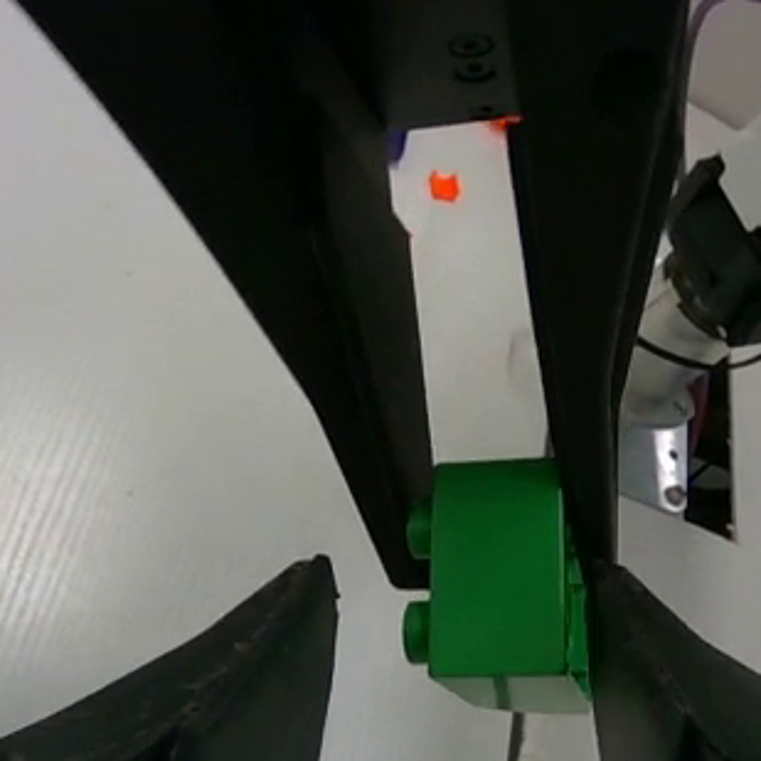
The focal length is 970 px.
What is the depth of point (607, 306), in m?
0.12
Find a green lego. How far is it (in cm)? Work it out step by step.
Position in the image: (498, 631)
Endpoints: (496, 461), (496, 708)
Size in pixels = 708 − 461 = 247 px
True size ≈ 3.7 cm
Depth = focal length × true size / size in pixels = 970 × 3.7 / 247 = 14.5 cm
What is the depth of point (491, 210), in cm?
62.4
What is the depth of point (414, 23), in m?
0.13
